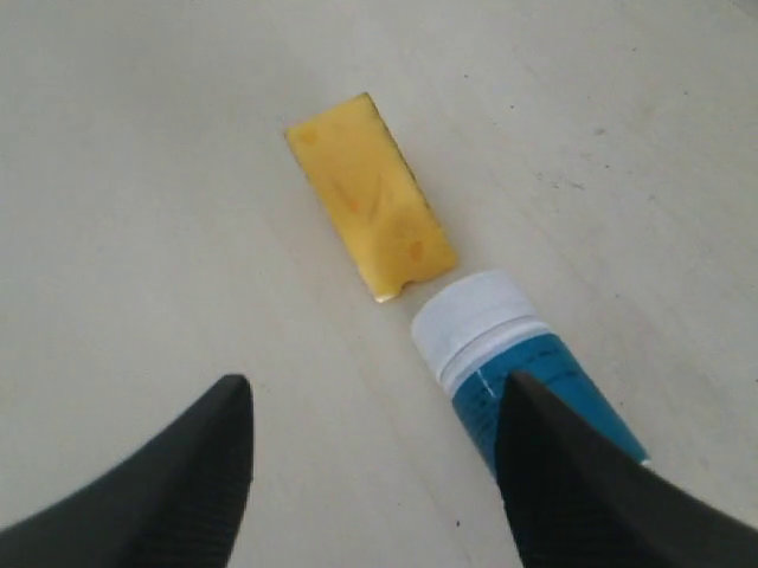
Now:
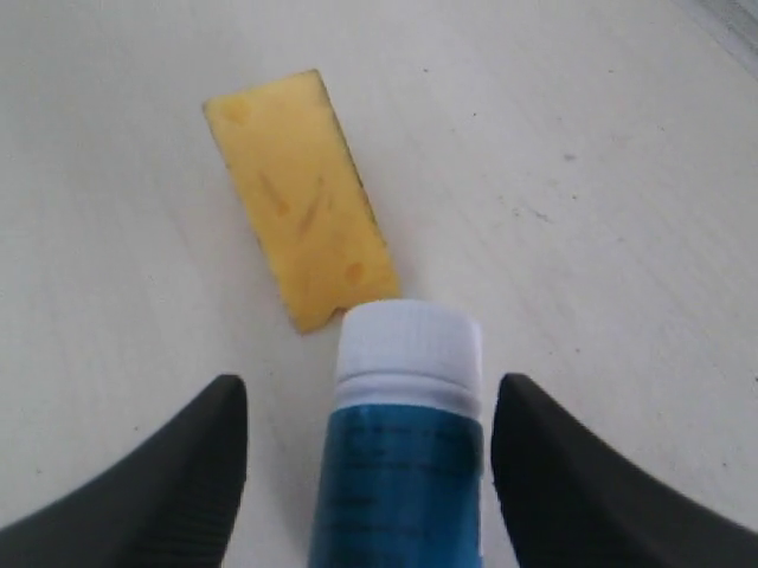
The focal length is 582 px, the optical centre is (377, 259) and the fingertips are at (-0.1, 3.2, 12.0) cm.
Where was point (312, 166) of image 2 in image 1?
[371, 168]
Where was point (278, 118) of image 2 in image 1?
[341, 135]
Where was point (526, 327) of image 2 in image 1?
[570, 280]
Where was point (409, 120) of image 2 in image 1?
[453, 118]
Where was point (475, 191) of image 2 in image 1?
[516, 171]
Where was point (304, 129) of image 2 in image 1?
[362, 141]
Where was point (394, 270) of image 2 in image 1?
[450, 245]
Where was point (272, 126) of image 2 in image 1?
[337, 141]
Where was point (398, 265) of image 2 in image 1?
[453, 240]
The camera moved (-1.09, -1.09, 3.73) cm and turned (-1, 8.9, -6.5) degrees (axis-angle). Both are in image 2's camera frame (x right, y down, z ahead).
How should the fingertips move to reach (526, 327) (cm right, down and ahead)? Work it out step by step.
Match in image 1: (570, 280)
Lens distortion: small
Without the rotation = (570, 280) rotated by (1, -8.9, 6.5) degrees = (471, 285)
Shift in x = 471 - 526 = -55 px
Pixels from centre = 471 - 377 = 94 px
Depth = (focal length * move right - pixels from centre * move ahead) / shift = (582 * (-1.09) - 94 * 3.73) / (-55) = (-634.38 - 350.62) / (-55) = -985 / (-55) = 17.9 cm
Right of the camera = (x - centre x) * depth / focal length = (526 - 377) * 17.9 / 582 = 4.6 cm
Down from the camera = (y - centre y) * depth / focal length = (327 - 259) * 17.9 / 582 = 2.1 cm
Offset = (right, down, depth) - fingertips = (4.6, 2.1, 17.9) - (-0.1, 3.2, 12.0) = (4.7, -1.1, 5.9) cm
If I closed now, would that point be between the fingertips? no
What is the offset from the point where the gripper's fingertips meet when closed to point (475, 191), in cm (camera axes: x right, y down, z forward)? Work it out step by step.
Match in image 1: (516, 171)
Lens distortion: small
Without the rotation = (516, 171) rotated by (1, -8.9, 6.5) degrees = (433, 174)
Shift in x = 433 - 475 = -42 px
Pixels from centre = 433 - 377 = 56 px
Depth = (focal length * move right - pixels from centre * move ahead) / shift = (582 * (-1.09) - 56 * 3.73) / (-42) = (-634.38 - 208.88) / (-42) = -843.26 / (-42) = 20.1 cm
Right of the camera = (x - centre x) * depth / focal length = (475 - 377) * 20.1 / 582 = 3.4 cm
Down from the camera = (y - centre y) * depth / focal length = (191 - 259) * 20.1 / 582 = -2.3 cm
Offset = (right, down, depth) - fingertips = (3.4, -2.3, 20.1) - (-0.1, 3.2, 12.0) = (3.5, -5.5, 8.1) cm
If I closed now, would that point be between the fingertips? no
